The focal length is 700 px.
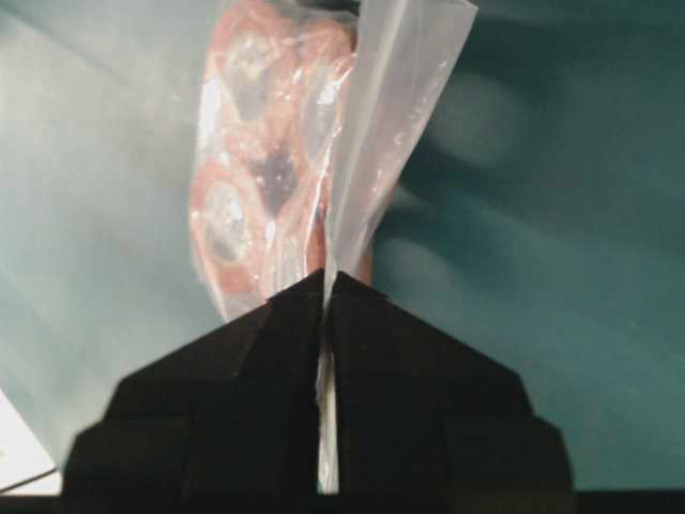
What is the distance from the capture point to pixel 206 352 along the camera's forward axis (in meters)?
0.100

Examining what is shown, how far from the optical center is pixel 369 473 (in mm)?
78

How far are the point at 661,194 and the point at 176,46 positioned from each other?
0.226 m

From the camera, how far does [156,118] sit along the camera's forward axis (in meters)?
0.340

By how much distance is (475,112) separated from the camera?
0.709 ft

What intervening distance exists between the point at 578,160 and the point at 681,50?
37 mm

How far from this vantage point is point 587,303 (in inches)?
7.90

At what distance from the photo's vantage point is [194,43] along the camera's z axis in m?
0.309

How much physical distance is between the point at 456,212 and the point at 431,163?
19mm

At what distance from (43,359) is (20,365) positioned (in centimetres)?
4.5

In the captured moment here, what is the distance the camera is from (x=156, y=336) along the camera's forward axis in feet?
1.225

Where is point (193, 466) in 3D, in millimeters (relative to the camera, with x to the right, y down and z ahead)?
(-16, 22, 78)

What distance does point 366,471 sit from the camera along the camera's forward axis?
78 millimetres

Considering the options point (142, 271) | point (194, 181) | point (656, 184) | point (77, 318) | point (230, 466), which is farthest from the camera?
point (77, 318)

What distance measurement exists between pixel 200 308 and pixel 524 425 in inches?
10.85

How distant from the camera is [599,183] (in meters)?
0.193

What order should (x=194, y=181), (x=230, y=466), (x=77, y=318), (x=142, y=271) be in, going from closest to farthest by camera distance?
(x=230, y=466) → (x=194, y=181) → (x=142, y=271) → (x=77, y=318)

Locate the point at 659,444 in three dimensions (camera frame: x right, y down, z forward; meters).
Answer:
(0.089, 0.049, 0.192)

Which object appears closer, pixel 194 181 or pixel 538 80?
pixel 538 80

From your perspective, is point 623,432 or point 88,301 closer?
point 623,432

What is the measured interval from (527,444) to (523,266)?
14.2 centimetres

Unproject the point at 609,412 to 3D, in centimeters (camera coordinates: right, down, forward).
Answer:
(7.9, 4.2, 20.1)

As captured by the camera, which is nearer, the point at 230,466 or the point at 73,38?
the point at 230,466
